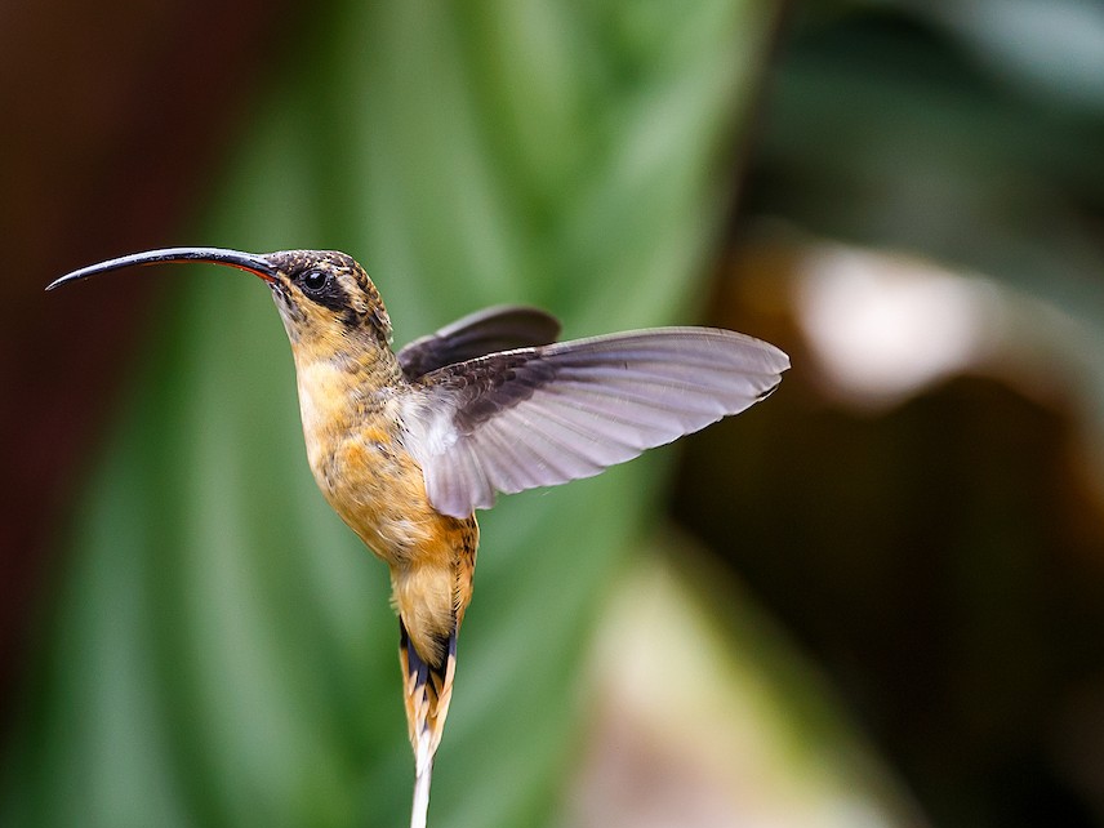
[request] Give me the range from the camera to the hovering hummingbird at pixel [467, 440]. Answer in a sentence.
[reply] The photo places the hovering hummingbird at pixel [467, 440] at a depth of 34.5 cm.
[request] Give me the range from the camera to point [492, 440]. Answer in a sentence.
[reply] The photo places point [492, 440] at a depth of 34.2 cm.
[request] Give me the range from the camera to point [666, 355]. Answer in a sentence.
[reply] The photo places point [666, 355] at a depth of 31.6 cm.
